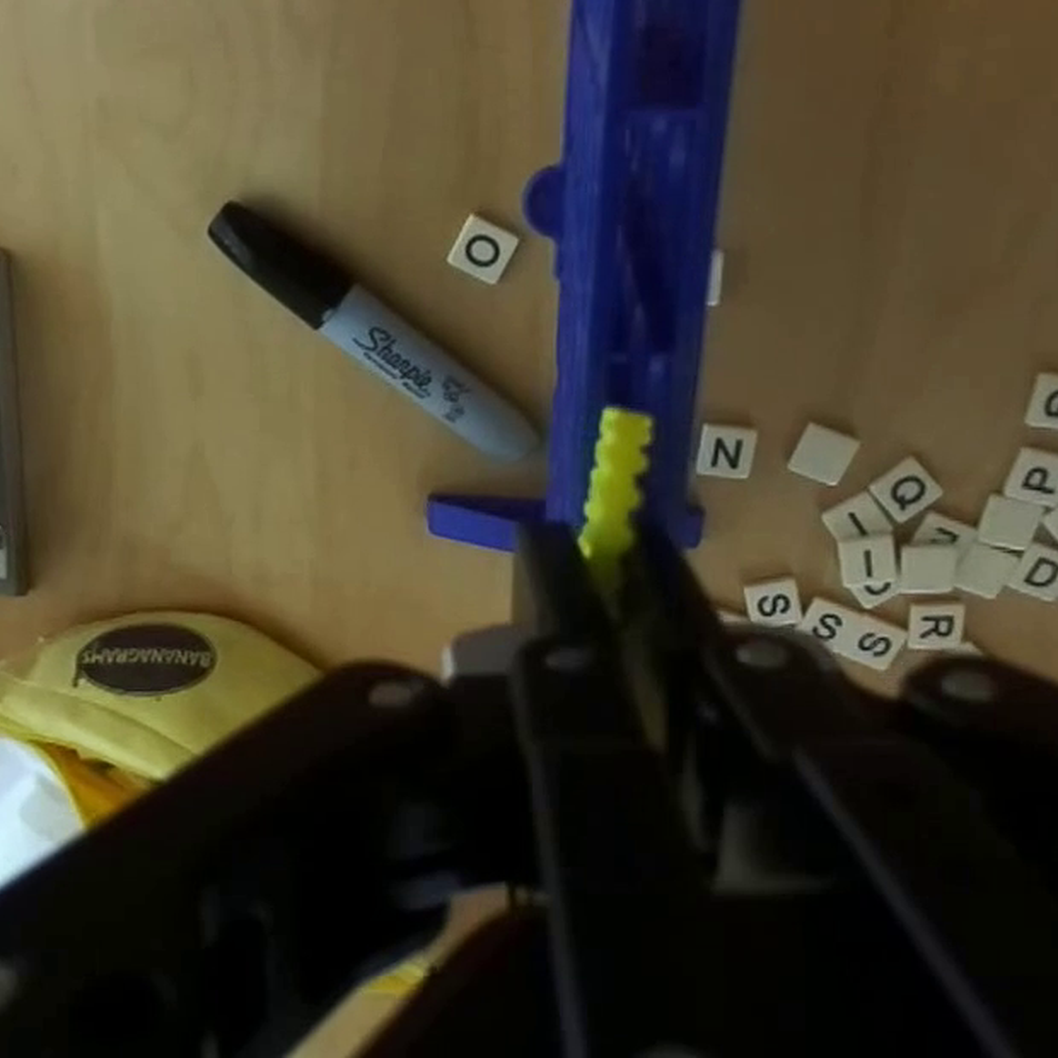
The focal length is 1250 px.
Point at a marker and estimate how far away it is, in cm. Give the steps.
Position in the image: (273, 258)
Endpoints: (218, 212), (525, 455)
Span in pixels = √((525 - 218)² + (455 - 212)²) = 392 px
Actual span ≈ 13.5 cm
Distance from the camera = focal length · actual span / span in pixels = 1250 · 13.5 / 392 = 43.0 cm
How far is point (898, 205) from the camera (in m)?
0.402
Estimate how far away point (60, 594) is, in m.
0.494
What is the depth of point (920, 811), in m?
0.095
